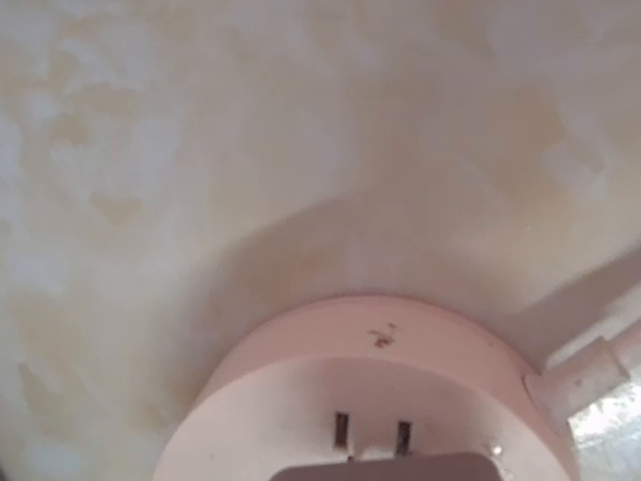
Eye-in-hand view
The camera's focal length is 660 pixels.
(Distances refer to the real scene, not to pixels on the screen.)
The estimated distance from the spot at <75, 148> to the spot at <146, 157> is 1.7 cm.
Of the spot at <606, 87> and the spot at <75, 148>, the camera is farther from the spot at <75, 148>.
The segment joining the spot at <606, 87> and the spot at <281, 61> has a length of 6.7 cm.
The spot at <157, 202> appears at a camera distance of 15.9 cm.
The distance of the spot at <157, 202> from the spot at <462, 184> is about 7.0 cm.
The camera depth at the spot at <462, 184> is 14.3 cm.
